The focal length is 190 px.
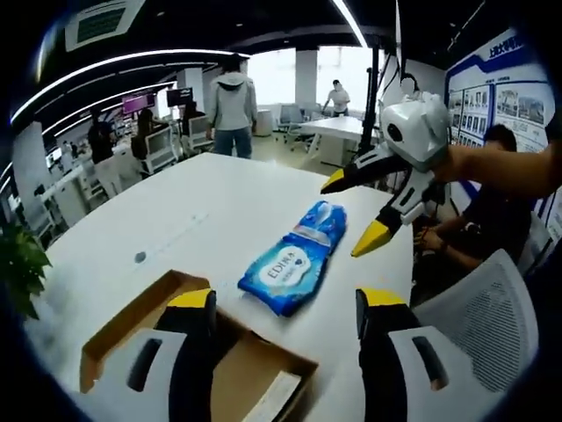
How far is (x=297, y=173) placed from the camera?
2.557 feet

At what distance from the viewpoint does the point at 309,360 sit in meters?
0.153

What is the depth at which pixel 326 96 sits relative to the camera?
13.552 ft

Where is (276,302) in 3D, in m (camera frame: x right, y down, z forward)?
(-0.017, 0.146, 0.265)

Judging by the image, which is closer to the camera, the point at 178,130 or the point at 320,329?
the point at 320,329

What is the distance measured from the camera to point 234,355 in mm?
215

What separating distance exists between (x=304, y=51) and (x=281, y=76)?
1034 mm

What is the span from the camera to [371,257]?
0.396 meters

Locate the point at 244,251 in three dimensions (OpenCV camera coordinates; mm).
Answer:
(-98, 96, 415)

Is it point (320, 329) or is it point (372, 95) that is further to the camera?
point (372, 95)

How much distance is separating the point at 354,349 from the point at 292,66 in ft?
18.513

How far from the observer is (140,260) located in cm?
35.7

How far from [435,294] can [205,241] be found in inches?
36.28

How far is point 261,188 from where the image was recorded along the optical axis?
0.667 m

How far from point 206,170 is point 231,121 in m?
1.076

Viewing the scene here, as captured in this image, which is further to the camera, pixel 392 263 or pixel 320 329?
pixel 392 263

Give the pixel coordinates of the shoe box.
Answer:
(241,378)

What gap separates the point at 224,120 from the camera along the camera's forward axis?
5.303 ft
